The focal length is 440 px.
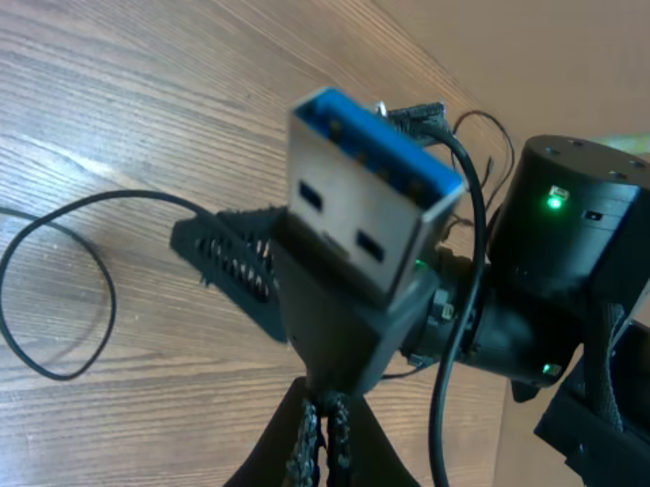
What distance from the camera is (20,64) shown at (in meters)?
0.363

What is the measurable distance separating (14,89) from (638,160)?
0.438 meters

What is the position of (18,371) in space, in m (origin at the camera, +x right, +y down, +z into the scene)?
(-0.255, 0.107, 0.366)

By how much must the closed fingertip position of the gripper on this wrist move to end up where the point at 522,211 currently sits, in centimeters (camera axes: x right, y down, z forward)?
(8.7, -4.8, 9.8)

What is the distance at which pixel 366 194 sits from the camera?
7.2cm

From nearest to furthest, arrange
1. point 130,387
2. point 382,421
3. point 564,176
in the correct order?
point 564,176
point 130,387
point 382,421

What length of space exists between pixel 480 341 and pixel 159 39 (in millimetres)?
414

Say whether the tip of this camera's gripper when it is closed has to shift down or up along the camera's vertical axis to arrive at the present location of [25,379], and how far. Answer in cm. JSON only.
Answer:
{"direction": "down", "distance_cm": 8.1}

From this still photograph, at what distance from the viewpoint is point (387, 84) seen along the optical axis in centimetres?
67.2

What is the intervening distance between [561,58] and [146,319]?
0.712 meters

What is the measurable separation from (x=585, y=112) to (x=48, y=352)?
0.919 metres

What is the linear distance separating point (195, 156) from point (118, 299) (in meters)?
0.164

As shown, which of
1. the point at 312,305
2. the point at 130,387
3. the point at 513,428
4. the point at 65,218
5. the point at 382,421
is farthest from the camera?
the point at 513,428

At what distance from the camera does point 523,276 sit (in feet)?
0.655

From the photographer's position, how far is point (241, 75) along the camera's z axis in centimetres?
50.2

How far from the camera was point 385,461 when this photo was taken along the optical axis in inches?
2.39

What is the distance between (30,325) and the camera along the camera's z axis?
1.216ft

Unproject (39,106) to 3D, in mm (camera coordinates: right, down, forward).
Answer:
(-241, -116, 372)

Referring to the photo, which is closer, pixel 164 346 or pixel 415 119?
pixel 415 119

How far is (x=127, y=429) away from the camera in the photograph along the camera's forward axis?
0.425 metres

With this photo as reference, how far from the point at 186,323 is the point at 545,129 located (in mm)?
811

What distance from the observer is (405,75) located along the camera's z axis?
69.9 cm

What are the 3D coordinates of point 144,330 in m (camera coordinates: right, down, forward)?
(-0.178, 0.086, 0.434)

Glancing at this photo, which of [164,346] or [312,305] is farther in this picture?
[164,346]

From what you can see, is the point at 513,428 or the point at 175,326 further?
the point at 513,428

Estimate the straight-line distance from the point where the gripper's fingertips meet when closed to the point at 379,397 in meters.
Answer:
0.618

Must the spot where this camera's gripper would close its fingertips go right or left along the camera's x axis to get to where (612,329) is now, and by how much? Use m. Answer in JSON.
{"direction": "right", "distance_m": 0.120}
